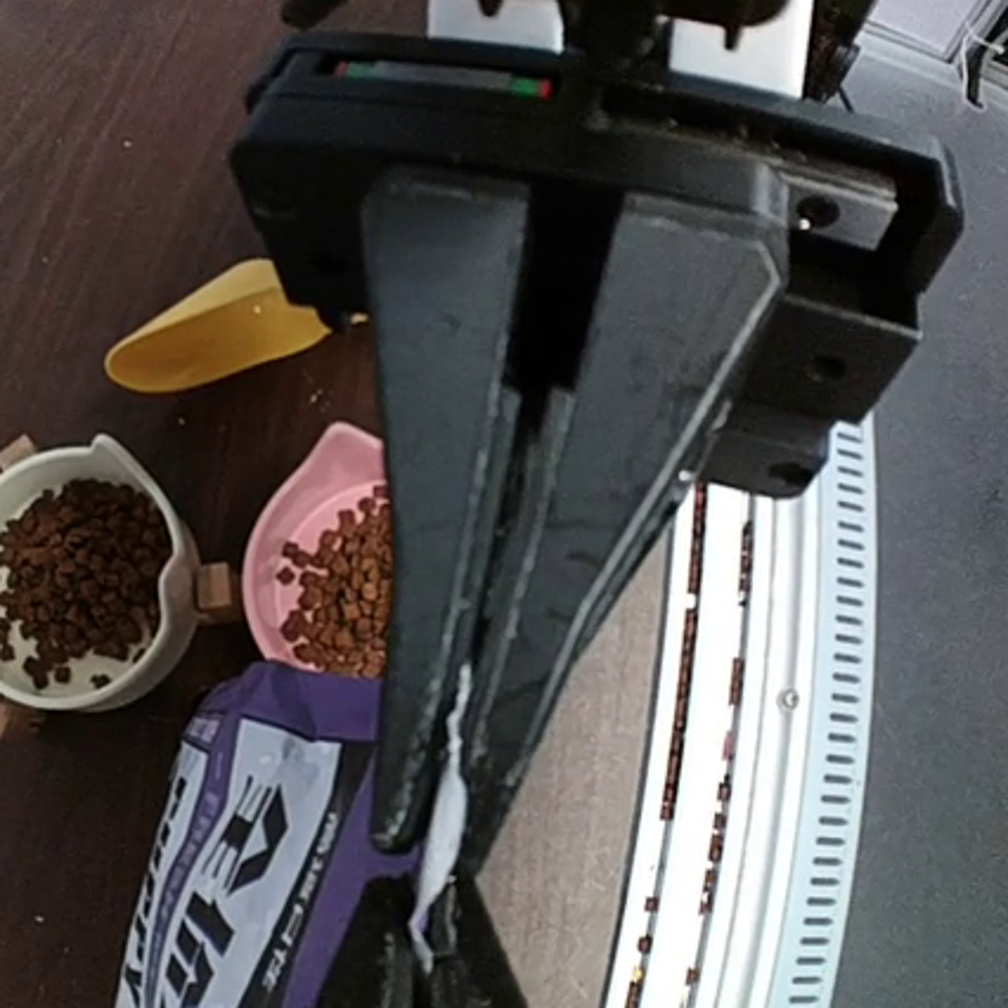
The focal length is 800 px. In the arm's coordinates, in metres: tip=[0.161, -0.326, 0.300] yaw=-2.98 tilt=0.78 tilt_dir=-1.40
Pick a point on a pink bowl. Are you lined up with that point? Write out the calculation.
Pink bowl: pixel (337, 476)
Spot straight below the gripper: (426, 822)
Gap right in the picture ~ -0.043 m
Gap up in the picture ~ 0.161 m
Picture right, in the arm's axes = (cos(yaw), sin(yaw)) = (cos(-2.98), sin(-2.98)) = (-0.987, -0.161)
Picture up, in the arm's axes = (-sin(yaw), cos(yaw)) = (0.161, -0.987)
Move = gap right * picture right + gap up * picture up = -0.043 * (-0.987, -0.161) + 0.161 * (0.161, -0.987) = (0.068, -0.152) m
Goal = tip + move = (0.161, -0.326) + (0.068, -0.152) = (0.229, -0.478) m
Length of the move = sqrt(0.068**2 + (-0.152)**2) = 0.167 m
Lined up (within 0.02 m)? 0.167 >= 0.02, so no
